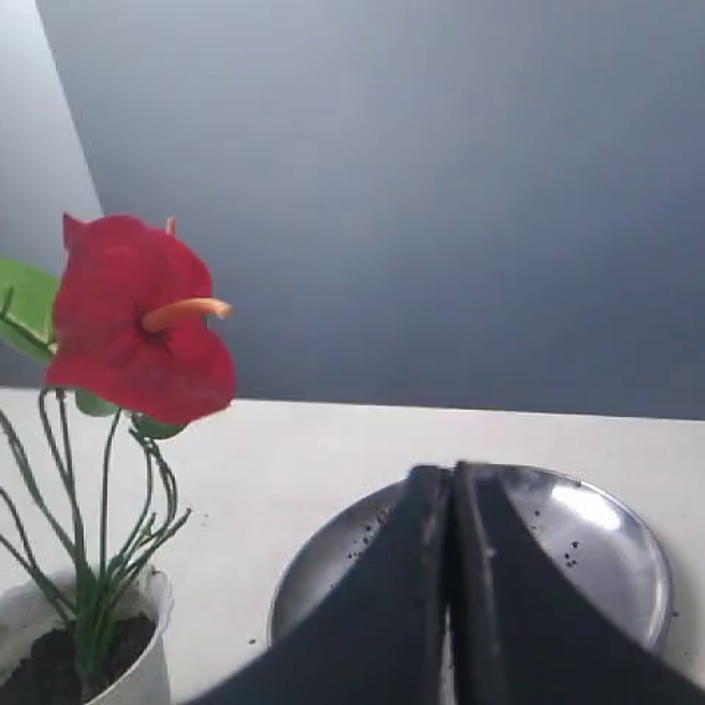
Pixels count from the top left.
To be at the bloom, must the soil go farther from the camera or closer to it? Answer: closer
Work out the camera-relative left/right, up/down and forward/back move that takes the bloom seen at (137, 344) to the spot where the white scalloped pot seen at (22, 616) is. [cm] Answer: left by 12.6 centimeters; down by 15.8 centimeters; forward by 14.1 centimeters
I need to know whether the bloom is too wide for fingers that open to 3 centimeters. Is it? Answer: yes
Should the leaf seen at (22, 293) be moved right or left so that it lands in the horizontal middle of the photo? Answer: right
